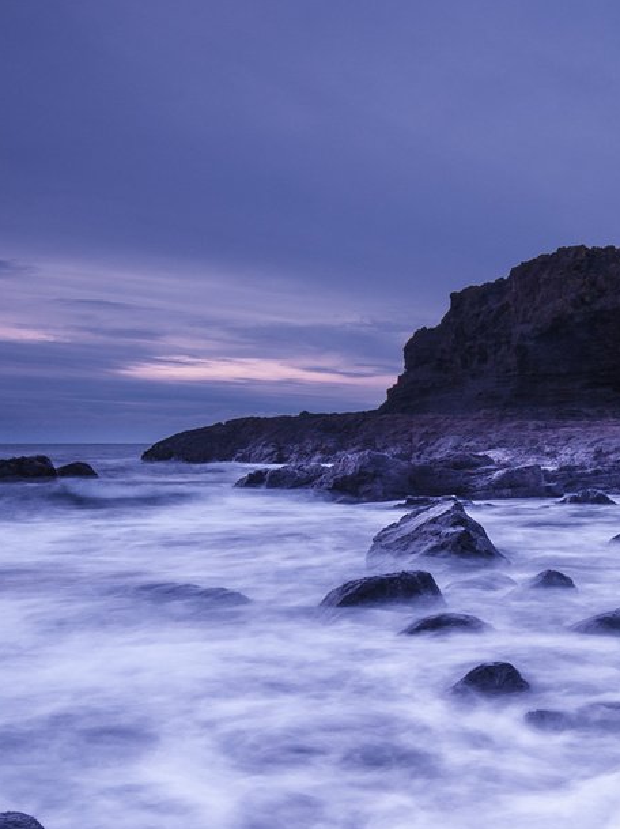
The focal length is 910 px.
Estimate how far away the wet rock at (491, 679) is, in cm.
327.7
